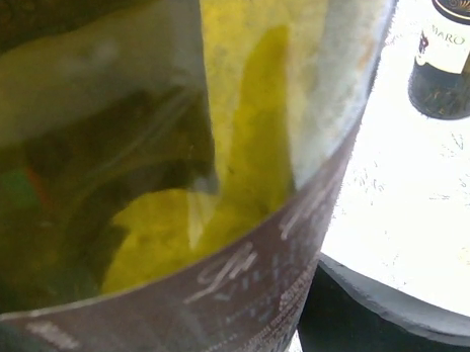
> How far does the bottle seen at x=458, y=61 sit to either side of the jaws, in inches?
right by 9.1 inches
> Give the along-axis distance from the fingertip plane to the bottle seen at x=458, y=61. [inches]
8.5 inches
